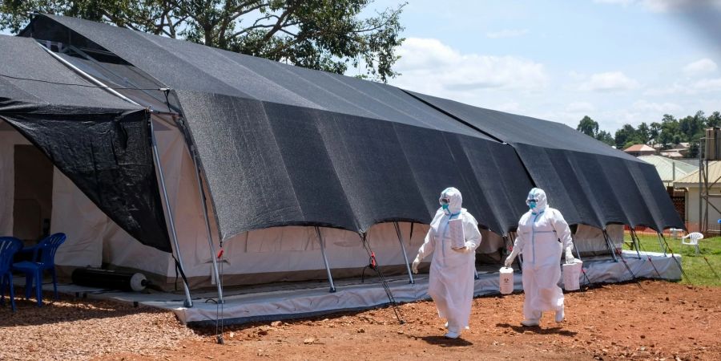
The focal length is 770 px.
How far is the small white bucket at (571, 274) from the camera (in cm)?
896.9
